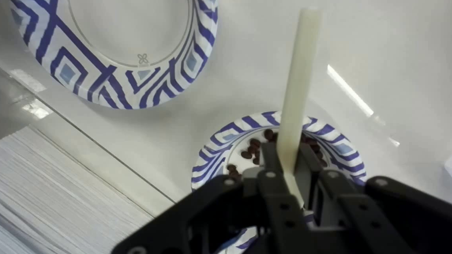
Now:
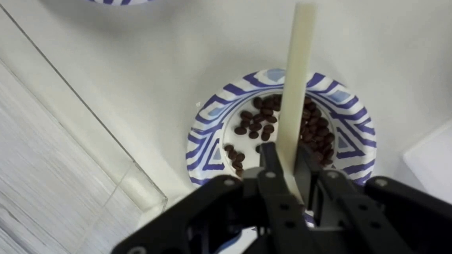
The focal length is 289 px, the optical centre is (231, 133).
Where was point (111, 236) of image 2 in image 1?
out of view
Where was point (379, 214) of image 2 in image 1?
on the gripper
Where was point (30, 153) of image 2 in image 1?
[111, 231]
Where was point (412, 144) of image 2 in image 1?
[450, 151]
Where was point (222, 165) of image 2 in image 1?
hidden
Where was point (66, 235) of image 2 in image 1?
out of view
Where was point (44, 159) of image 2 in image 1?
[122, 232]
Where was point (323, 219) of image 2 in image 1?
on the gripper
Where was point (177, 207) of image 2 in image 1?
on the gripper
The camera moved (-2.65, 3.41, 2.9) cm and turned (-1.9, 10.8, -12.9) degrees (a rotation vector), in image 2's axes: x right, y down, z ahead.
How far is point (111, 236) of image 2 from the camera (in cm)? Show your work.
Match in image 1: out of view, so can't triangulate
Depth ≈ 24.3 cm
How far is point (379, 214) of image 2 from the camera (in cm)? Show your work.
Match in image 1: it moves with the camera, so can't triangulate
Depth ≈ 9.4 cm
